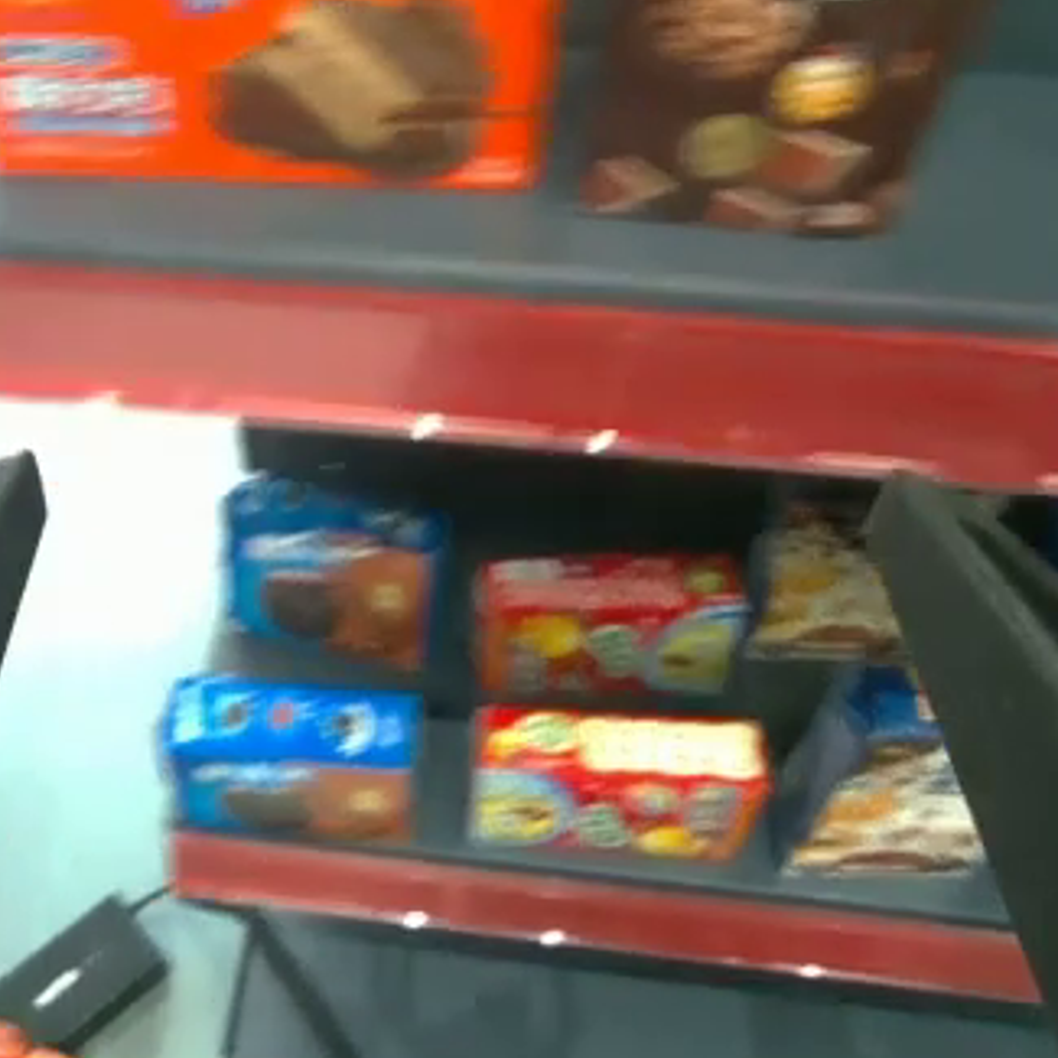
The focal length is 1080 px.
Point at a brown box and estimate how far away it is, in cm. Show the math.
Position in the image: (779, 60)
Endpoints: (603, 97), (939, 97)
Apparent span = 939 - 603 = 336 px
Actual span ≈ 5.7 cm
Depth = focal length * actual span / apparent span = 1080 * 5.7 / 336 = 18.3 cm
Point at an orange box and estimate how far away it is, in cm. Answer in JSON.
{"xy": [330, 73], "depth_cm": 20.2}
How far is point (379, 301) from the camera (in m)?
0.202
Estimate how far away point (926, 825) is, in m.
0.399
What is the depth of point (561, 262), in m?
0.201
